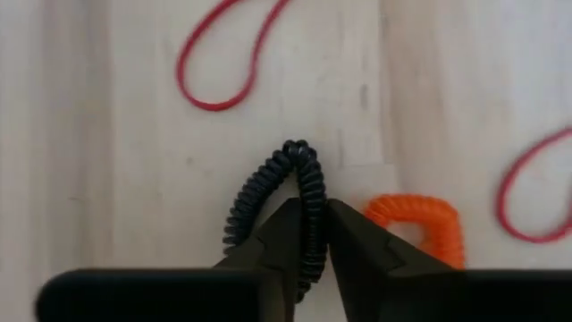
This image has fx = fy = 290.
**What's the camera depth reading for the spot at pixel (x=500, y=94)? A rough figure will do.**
11 centimeters

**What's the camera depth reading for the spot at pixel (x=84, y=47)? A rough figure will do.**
12 centimeters

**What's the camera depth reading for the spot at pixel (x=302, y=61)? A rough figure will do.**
11 centimeters

